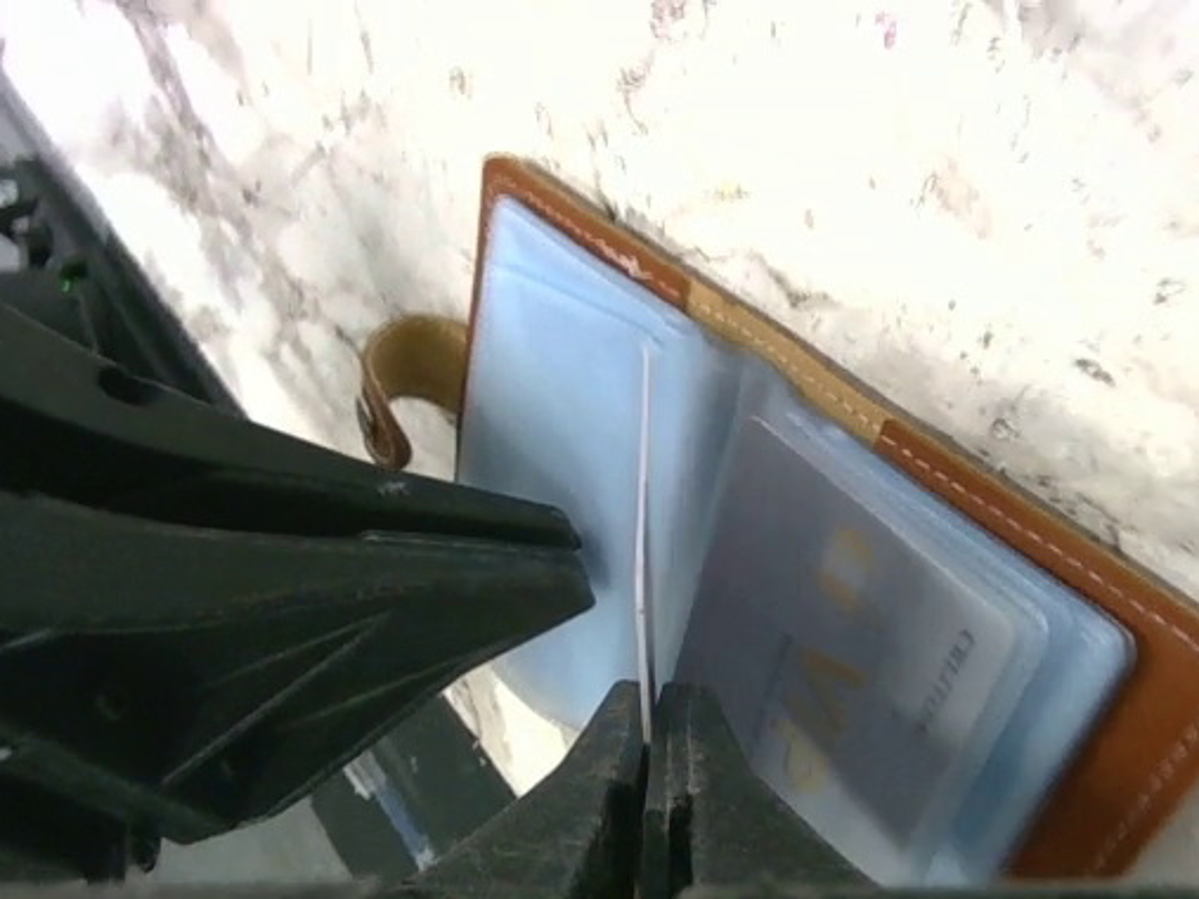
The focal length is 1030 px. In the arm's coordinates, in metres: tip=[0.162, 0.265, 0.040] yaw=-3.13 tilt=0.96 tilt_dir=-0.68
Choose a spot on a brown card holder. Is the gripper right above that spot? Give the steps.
Brown card holder: at (1185, 699)
Spot straight below the gripper: (760, 663)
Error right in the image ≈ 0.062 m
Error up in the image ≈ 0.013 m (measured parallel to the ground, though from here the point appears below the landing spot)
Image right, in the arm's axes = (cos(yaw), sin(yaw)) = (cos(-3.13), sin(-3.13)) = (-1.000, -0.012)
Image up, in the arm's axes = (-sin(yaw), cos(yaw)) = (0.012, -1.000)
Move = error right · image right + error up · image up = 0.062 · (-1.000, -0.012) + 0.013 · (0.012, -1.000) = (-0.062, -0.014) m
Goal = tip + move = (0.162, 0.265) + (-0.062, -0.014) = (0.100, 0.251) m
Distance to move = √((-0.062)² + (-0.014)²) = 0.064 m
Lined up (within 0.02 m)? 0.064 ≥ 0.02, so no
